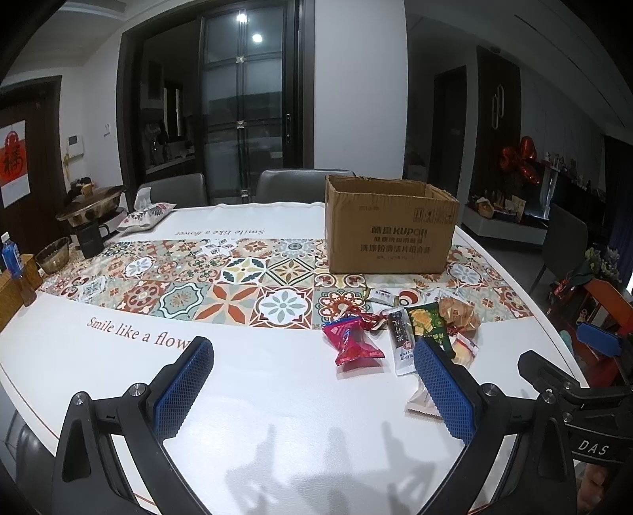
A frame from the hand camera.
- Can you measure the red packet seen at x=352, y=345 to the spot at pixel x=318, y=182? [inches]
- They're about 28 in apart.
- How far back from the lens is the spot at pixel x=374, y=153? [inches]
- Maybe 55 in.
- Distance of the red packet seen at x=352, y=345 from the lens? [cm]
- It's roughly 27 cm from the lens.
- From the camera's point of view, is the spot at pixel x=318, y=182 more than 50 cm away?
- Yes
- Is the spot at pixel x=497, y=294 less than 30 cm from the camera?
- No
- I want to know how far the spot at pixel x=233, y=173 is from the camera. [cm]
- It's about 161 cm away.
